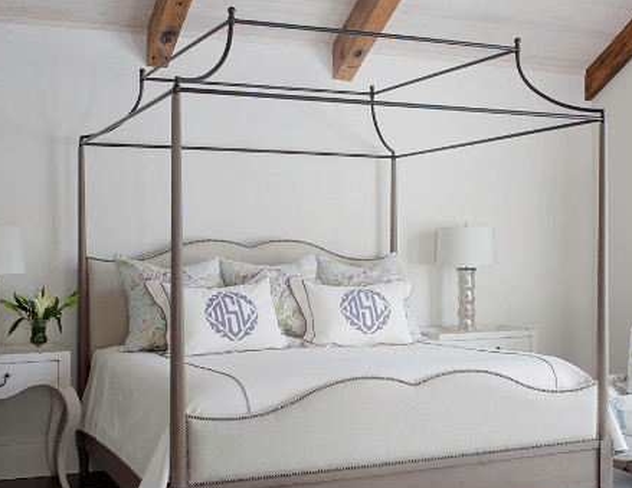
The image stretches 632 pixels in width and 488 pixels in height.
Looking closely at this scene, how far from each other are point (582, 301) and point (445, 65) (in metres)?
1.75

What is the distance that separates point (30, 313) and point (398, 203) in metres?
2.16

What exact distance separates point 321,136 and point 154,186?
0.99 m

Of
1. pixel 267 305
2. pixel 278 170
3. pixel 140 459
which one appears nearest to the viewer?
pixel 140 459

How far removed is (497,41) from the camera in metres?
5.68

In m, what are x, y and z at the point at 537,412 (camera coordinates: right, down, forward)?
(0.87, 0.66, 3.76)

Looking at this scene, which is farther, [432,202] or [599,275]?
[432,202]

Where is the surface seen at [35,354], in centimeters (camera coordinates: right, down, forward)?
(-125, 49, 440)

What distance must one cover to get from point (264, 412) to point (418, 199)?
2639 mm

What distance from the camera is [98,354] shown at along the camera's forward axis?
4644 mm

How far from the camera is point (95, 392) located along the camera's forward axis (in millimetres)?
4537

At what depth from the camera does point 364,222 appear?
18.3 ft

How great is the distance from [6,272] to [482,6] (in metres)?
2.87

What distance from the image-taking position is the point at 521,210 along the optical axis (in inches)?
236

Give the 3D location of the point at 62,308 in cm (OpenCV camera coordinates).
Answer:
(-120, 31, 470)

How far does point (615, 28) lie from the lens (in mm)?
5749

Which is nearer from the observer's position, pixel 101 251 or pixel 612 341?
pixel 101 251

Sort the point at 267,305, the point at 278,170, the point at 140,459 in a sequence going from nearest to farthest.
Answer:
the point at 140,459 → the point at 267,305 → the point at 278,170

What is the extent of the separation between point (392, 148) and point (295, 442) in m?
2.62

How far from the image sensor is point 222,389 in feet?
11.1

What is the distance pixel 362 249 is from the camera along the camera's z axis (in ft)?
18.3

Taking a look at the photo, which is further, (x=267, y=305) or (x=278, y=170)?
(x=278, y=170)

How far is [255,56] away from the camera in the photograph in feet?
17.4
